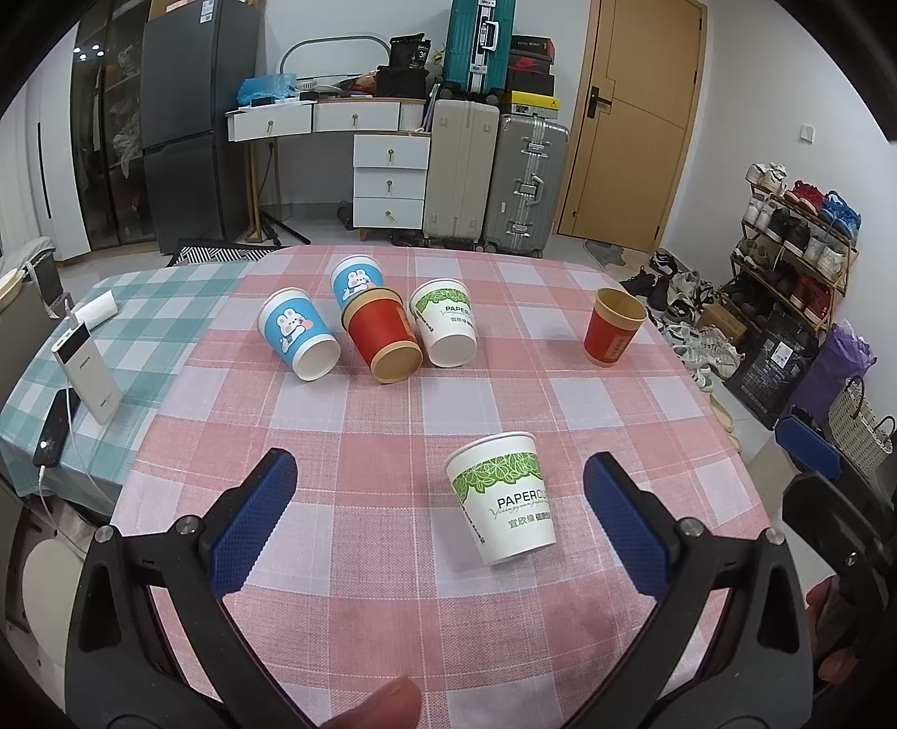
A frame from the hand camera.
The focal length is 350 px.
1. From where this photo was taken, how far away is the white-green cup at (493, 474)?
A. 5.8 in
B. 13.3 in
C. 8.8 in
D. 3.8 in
C
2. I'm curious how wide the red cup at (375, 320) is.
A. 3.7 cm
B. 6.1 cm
B
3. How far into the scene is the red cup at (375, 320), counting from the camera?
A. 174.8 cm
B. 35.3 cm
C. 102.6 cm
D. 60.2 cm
B
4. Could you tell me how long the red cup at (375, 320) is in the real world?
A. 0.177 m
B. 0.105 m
B
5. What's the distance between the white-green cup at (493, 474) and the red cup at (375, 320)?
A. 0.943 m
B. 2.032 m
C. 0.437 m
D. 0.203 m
D
